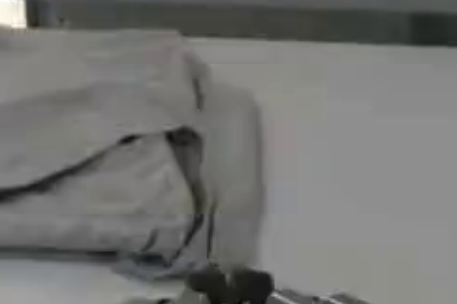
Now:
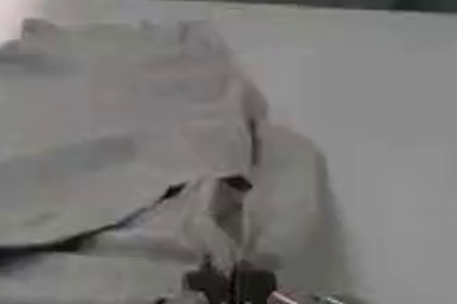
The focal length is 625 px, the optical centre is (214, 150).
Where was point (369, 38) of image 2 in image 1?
[394, 82]
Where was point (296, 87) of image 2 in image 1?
[302, 155]
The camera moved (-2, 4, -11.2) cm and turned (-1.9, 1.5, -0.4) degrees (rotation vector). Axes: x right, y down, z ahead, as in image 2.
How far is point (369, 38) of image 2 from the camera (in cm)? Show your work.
Match in image 1: (394, 82)
Lens distortion: small
Corrected for the turn = (394, 82) rotated by (1.9, -1.5, 0.4) degrees = (378, 63)
Parallax in y = 63 - 38 = 25 px
Pixels from centre = 63 - 150 = -87 px
Depth = (focal length · move down - pixels from centre · move ahead) / parallax = (625 · 4 - (-87) · (-11.2)) / 25 = (2500 - 974.4) / 25 = 1525.6 / 25 = 61.0 cm
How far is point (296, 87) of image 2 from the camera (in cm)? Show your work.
Match in image 1: (302, 155)
Lens distortion: small
Corrected for the turn = (302, 155) rotated by (1.9, -1.5, 0.4) degrees = (285, 135)
Parallax in y = 135 - 87 = 48 px
Pixels from centre = 135 - 150 = -15 px
Depth = (focal length · move down - pixels from centre · move ahead) / parallax = (625 · 4 - (-15) · (-11.2)) / 48 = (2500 - 168) / 48 = 2332 / 48 = 48.6 cm
